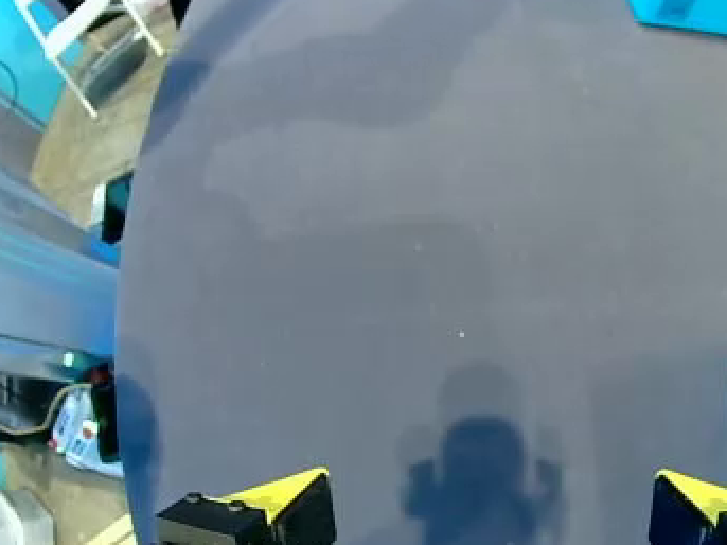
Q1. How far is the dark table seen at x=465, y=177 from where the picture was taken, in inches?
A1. 16 in

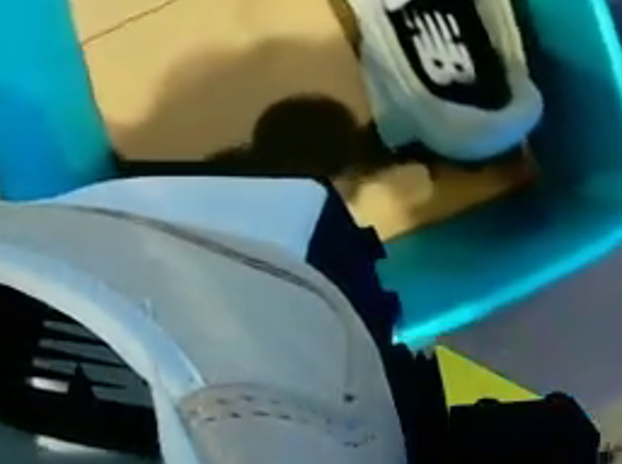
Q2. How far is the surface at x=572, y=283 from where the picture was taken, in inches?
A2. 14 in

